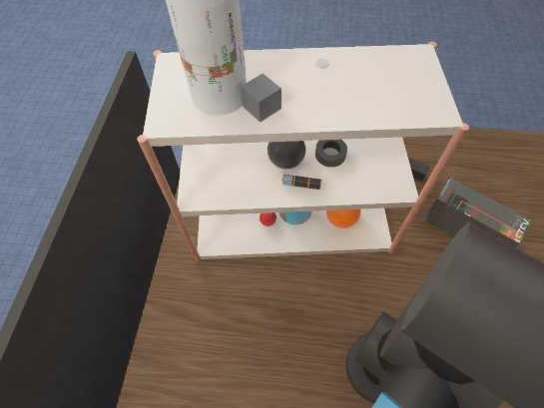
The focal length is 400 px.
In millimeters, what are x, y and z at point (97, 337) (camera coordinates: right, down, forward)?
(-379, 290, 872)

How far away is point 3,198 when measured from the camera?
1.656 meters

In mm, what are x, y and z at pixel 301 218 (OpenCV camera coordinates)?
(64, 31, 830)

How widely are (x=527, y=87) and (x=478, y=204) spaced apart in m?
1.542

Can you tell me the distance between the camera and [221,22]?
0.406 m

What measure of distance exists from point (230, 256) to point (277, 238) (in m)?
0.107

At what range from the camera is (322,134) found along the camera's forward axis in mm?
502

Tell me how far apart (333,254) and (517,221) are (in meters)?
0.362

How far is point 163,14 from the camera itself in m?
2.276

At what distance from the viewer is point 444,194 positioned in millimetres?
797

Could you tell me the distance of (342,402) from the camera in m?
0.693

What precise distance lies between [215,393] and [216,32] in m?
0.593

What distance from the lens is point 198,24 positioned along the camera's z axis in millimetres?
401

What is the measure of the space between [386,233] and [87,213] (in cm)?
61.1

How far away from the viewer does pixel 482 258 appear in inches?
9.23

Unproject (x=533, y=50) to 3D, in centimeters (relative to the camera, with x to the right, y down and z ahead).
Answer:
(139.6, -81.9, 206.7)

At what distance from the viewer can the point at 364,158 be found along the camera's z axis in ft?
2.324
